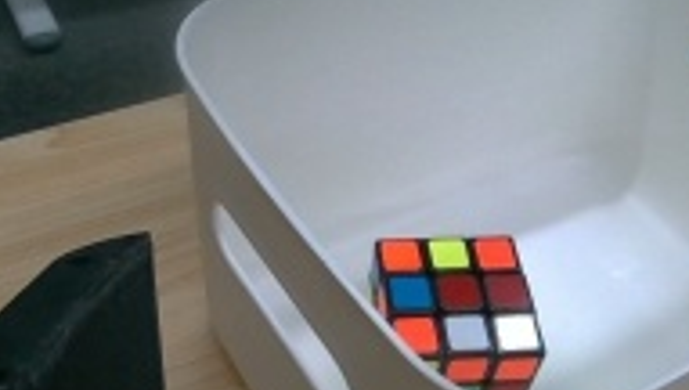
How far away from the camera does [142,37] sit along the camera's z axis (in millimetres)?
1553

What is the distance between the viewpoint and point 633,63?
396 millimetres

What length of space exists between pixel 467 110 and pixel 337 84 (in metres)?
0.086

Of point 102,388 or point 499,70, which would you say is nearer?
point 102,388

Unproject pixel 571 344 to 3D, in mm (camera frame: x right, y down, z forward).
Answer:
(104, 69, 355)

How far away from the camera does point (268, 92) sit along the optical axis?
0.968ft

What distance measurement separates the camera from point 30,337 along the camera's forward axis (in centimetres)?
7.2

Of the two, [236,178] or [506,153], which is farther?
[506,153]

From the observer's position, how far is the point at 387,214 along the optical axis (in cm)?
38.7

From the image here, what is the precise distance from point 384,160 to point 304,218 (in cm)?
4.6

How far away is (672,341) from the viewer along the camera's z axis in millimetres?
362

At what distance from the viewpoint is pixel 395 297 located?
28.8 centimetres

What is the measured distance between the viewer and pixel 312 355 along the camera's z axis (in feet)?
1.103

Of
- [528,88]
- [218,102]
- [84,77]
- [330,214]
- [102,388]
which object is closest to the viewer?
[102,388]

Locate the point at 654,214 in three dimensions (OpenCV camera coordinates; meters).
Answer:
(0.165, 0.011, 0.413)

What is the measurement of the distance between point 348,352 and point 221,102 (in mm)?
122

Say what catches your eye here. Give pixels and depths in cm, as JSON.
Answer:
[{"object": "colored cube", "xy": [459, 315], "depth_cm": 28.6}]

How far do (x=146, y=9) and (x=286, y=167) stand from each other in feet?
4.598
